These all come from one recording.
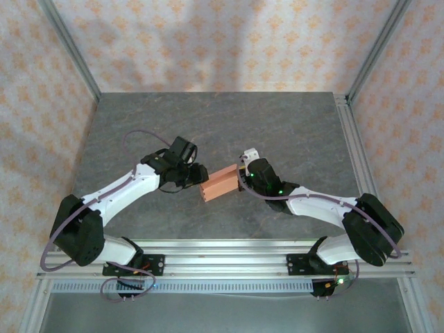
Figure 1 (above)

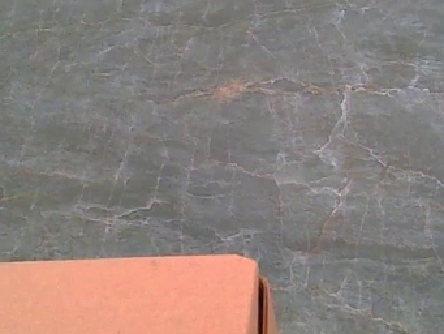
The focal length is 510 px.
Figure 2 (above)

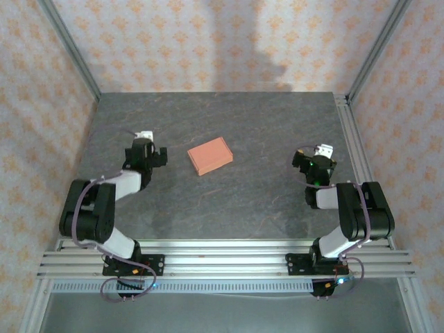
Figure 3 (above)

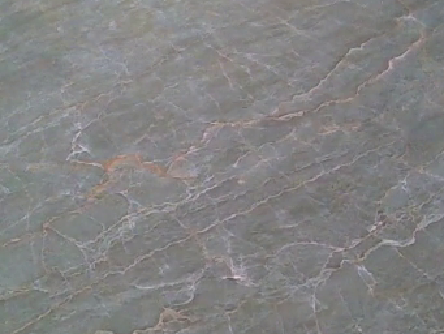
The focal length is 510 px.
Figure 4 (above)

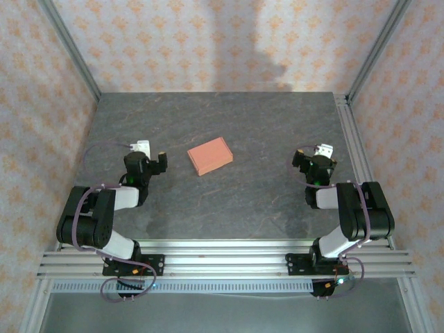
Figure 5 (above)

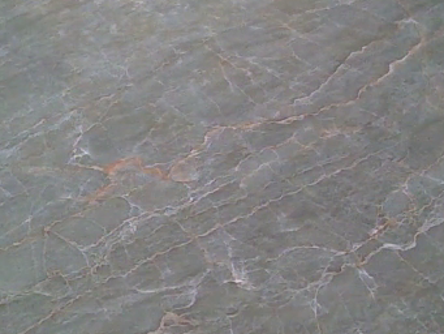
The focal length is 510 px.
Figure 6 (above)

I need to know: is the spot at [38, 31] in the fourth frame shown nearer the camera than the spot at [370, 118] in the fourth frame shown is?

No.

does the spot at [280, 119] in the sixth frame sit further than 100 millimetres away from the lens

Yes.

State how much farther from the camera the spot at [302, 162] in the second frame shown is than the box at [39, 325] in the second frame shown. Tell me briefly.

The gap is 144 millimetres.

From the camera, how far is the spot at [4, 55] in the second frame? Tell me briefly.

Close to 316 millimetres.

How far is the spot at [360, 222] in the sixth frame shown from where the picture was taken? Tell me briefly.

193 millimetres, roughly.

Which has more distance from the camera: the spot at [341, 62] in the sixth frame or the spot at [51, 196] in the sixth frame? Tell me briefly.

My answer is the spot at [341, 62] in the sixth frame.

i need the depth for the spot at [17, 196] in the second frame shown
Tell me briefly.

256 millimetres.

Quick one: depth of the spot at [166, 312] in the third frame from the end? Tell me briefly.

Maybe 176 millimetres.

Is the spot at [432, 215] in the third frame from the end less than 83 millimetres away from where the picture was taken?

No.

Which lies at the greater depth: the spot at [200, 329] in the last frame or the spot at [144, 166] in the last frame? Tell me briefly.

The spot at [144, 166] in the last frame is more distant.

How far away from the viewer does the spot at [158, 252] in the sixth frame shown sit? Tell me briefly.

196 millimetres, roughly.

